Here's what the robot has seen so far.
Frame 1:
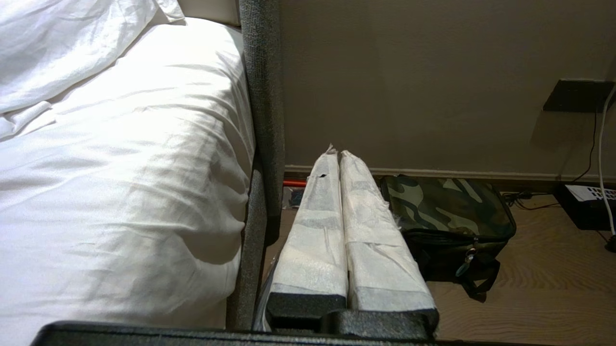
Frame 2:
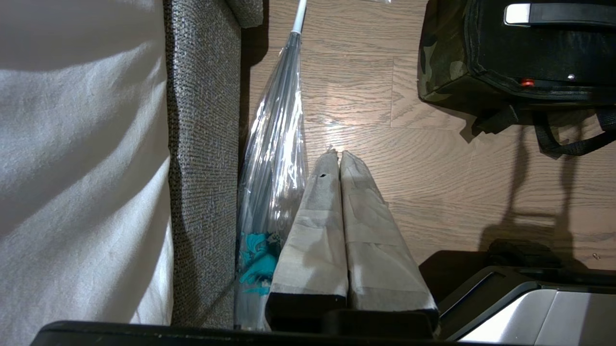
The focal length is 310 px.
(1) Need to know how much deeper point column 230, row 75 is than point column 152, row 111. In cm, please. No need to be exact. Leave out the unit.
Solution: 18
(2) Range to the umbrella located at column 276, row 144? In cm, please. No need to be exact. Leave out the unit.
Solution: 54
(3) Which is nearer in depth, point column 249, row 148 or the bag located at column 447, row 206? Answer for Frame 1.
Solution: point column 249, row 148
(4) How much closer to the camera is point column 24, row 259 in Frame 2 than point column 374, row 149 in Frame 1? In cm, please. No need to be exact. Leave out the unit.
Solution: 86
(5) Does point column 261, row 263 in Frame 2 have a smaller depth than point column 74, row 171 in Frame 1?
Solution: No
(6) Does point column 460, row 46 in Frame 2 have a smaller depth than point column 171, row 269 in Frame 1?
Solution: No
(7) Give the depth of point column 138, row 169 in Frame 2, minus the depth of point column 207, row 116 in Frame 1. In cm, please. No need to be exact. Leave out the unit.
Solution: -18
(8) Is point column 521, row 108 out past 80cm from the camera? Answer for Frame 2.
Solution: No
